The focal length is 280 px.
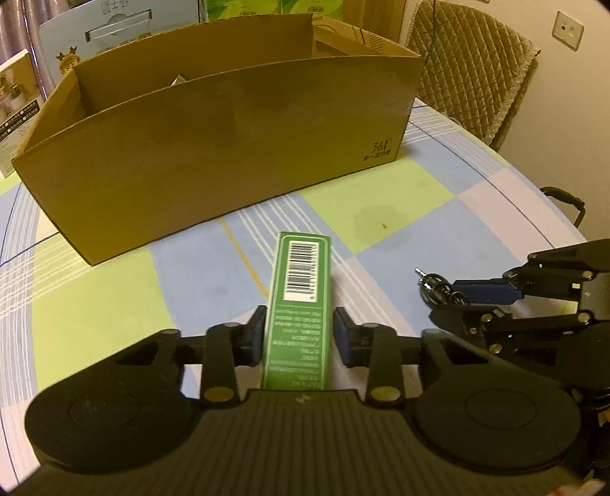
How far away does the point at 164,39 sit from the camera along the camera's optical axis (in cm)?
24.6

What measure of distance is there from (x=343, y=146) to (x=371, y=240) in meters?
0.09

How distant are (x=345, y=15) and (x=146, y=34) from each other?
61.2 centimetres

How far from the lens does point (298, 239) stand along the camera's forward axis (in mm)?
155

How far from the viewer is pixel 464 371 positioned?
63 mm

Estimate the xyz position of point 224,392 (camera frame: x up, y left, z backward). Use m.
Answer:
(-0.037, 0.019, -0.061)

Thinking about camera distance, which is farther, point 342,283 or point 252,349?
point 342,283

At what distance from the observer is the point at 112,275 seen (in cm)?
20.1

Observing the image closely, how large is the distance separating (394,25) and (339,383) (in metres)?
1.08

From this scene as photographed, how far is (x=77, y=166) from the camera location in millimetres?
136

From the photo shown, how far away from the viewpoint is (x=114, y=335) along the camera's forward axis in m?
0.17

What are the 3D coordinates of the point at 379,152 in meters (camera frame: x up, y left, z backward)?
(0.095, -0.079, -0.277)

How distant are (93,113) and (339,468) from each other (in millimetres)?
414

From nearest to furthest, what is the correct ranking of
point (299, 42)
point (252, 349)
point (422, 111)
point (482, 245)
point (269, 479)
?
point (269, 479) → point (252, 349) → point (482, 245) → point (299, 42) → point (422, 111)

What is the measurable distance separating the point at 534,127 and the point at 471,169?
582mm

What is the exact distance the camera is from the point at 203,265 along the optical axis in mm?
213

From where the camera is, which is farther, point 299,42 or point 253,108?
point 299,42

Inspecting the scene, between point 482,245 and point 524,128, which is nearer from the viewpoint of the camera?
point 482,245

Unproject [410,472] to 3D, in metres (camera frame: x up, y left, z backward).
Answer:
(-0.041, -0.019, -0.036)

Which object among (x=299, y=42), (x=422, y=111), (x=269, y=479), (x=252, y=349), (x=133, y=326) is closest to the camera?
(x=269, y=479)

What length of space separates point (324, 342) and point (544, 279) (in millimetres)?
155

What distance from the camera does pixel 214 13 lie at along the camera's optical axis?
1.102 feet

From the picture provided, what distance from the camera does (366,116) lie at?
0.23 meters
